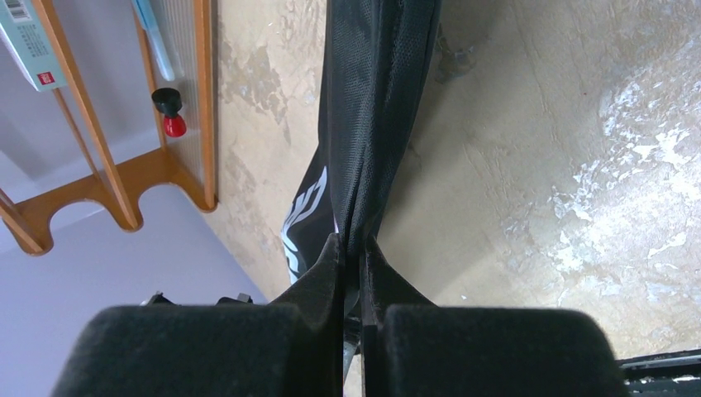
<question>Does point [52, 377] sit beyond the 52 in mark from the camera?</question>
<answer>no</answer>
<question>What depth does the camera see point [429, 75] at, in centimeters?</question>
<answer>In camera coordinates, point [429, 75] has a depth of 26.6 cm.</answer>
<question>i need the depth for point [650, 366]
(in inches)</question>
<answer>The range from the camera to point [650, 366] is 10.1 in.</answer>
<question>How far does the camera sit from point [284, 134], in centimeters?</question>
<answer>From the viewpoint of this photo, point [284, 134] is 44.5 cm away.</answer>
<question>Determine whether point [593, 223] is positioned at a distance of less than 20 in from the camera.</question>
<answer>yes</answer>
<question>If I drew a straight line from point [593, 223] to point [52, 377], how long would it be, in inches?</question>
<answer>Measured point to point, point [593, 223] and point [52, 377] are 36.9 in apart.</answer>
